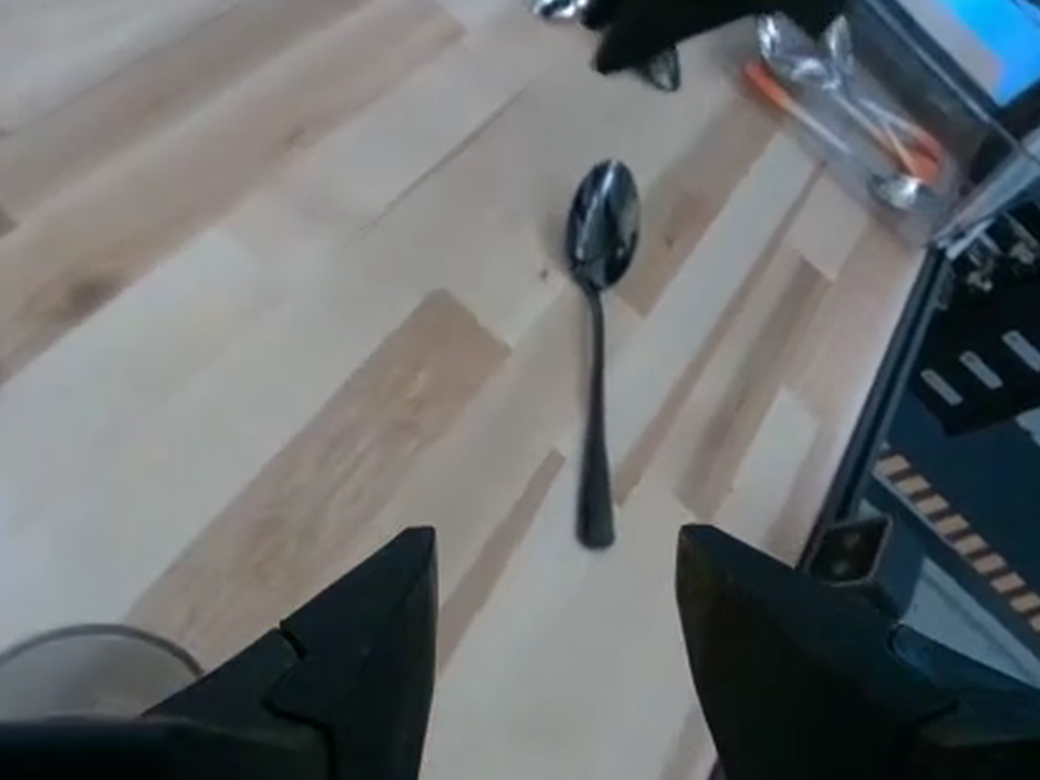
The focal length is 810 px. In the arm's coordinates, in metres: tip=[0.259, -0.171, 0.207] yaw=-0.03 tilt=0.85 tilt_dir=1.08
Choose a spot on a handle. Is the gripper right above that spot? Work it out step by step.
Handle: at (595, 511)
Spot straight below the gripper: (245, 681)
Error right in the picture ≈ 0.151 m
Error up in the picture ≈ 0.082 m
Picture right, in the arm's axes = (cos(yaw), sin(yaw)) = (cos(-0.03), sin(-0.03)) = (1.000, -0.030)
Picture up, in the arm's axes = (-sin(yaw), cos(yaw)) = (0.030, 1.000)
Move = error right × picture right + error up × picture up = 0.151 × (1.000, -0.030) + 0.082 × (0.030, 1.000) = (0.153, 0.077) m
Target = tip + move = (0.259, -0.171) + (0.153, 0.077) = (0.412, -0.094) m
Length of the move = √(0.153² + 0.077²) = 0.171 m
Lined up (within 0.02 m)? 0.171 ≥ 0.02, so no
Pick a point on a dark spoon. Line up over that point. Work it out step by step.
Dark spoon: at (607, 214)
Spot straight below the gripper: (245, 681)
Error right in the picture ≈ 0.155 m
Error up in the picture ≈ 0.239 m
Picture right, in the arm's axes = (cos(yaw), sin(yaw)) = (cos(-0.03), sin(-0.03)) = (1.000, -0.030)
Picture up, in the arm's axes = (-sin(yaw), cos(yaw)) = (0.030, 1.000)
Move = error right × picture right + error up × picture up = 0.155 × (1.000, -0.030) + 0.239 × (0.030, 1.000) = (0.162, 0.234) m
Target = tip + move = (0.259, -0.171) + (0.162, 0.234) = (0.421, 0.063) m
Length of the move = √(0.162² + 0.234²) = 0.285 m
Already lined up (within 0.02 m)? 0.285 ≥ 0.02, so no
